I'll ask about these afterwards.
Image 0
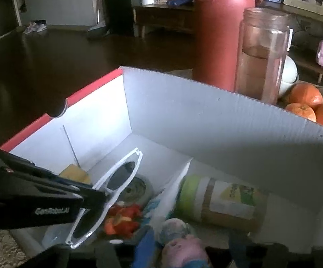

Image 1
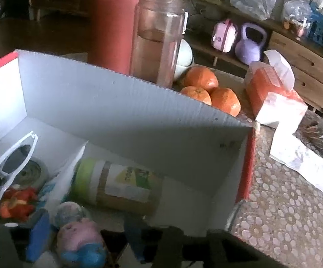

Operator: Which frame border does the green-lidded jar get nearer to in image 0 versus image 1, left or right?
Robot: right
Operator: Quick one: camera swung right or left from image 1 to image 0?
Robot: left
